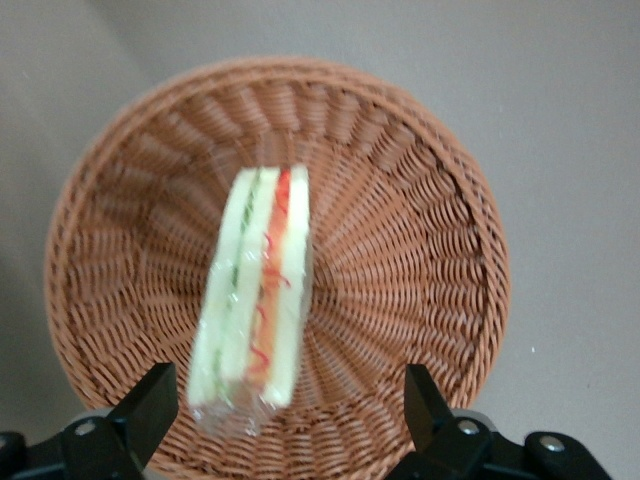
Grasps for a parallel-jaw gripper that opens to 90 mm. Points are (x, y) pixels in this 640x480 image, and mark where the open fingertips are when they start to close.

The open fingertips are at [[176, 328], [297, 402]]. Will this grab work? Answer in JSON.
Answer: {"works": true}

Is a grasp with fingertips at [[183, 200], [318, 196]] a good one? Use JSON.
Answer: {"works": false, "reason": "off_balance"}

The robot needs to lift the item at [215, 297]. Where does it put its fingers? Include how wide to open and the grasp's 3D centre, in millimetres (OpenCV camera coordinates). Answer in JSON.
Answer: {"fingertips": [[170, 326], [331, 349]], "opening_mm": 84, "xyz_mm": [-37, 48, 200]}

